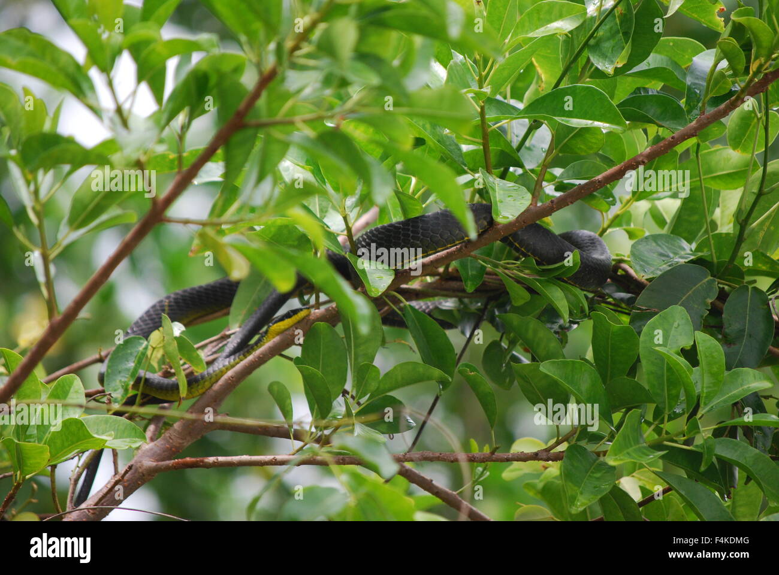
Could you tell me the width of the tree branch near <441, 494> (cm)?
0.9 centimeters
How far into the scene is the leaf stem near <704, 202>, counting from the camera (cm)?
73.2 centimeters
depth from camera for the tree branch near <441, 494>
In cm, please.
64.1 centimeters
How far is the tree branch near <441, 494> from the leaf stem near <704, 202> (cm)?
32.8 centimeters
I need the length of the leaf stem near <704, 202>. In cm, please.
10.6 centimeters
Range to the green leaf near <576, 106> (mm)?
667 millimeters
